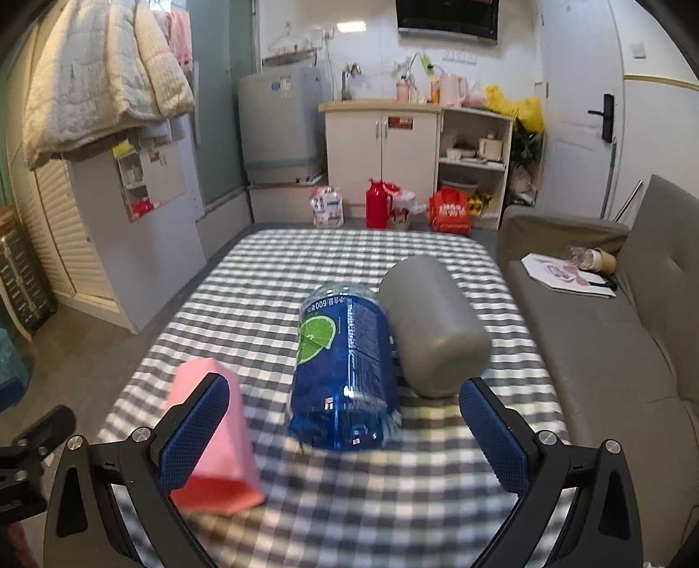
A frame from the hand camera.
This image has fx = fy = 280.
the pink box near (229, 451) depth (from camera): 0.115 m
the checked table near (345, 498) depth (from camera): 0.136 m
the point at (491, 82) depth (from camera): 1.443 m
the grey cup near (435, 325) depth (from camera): 0.177 m
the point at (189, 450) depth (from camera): 0.066 m
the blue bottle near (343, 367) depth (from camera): 0.146 m
